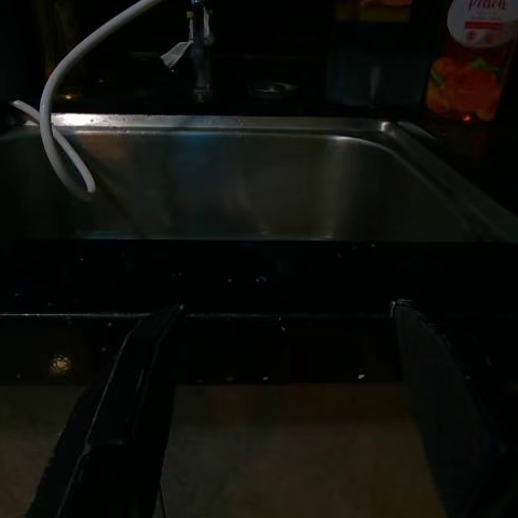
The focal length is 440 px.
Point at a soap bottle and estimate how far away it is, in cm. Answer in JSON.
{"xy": [469, 65], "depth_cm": 52.8}
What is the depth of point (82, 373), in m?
0.225
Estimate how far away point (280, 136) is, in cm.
62.6
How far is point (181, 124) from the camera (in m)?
0.630
